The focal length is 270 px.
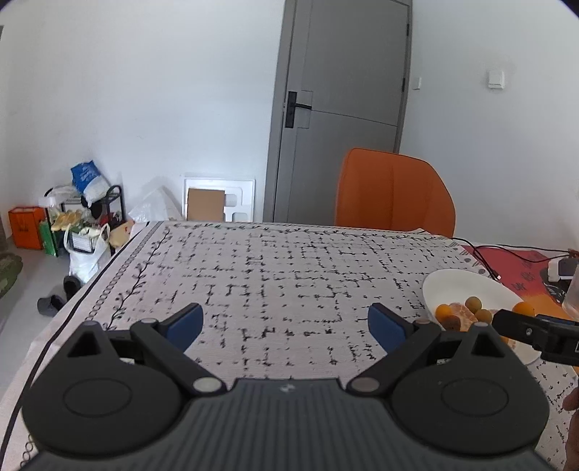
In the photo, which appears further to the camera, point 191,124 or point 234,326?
point 191,124

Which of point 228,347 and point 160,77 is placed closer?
point 228,347

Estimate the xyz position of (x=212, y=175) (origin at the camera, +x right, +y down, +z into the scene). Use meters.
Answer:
(-0.484, -0.426, 1.657)

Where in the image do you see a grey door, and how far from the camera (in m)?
[347,90], 1.493 m

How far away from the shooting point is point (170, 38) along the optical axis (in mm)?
1213

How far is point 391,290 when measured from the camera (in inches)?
14.39

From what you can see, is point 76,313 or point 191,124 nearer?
point 76,313

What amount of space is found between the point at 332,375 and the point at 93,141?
2.008m

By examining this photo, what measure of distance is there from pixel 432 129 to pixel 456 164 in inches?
12.26

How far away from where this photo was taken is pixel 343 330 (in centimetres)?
28.9

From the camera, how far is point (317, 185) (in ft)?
5.727

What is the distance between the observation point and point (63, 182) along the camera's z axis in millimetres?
1484

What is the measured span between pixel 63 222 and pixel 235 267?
6.022 ft

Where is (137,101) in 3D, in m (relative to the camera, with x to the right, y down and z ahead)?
(-0.966, -0.905, 1.370)

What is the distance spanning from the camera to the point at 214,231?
489 mm

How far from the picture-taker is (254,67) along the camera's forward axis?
1387mm

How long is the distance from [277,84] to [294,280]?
4.829ft

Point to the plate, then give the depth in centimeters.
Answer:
[466, 283], 35.0 centimeters

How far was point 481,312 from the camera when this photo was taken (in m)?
0.289
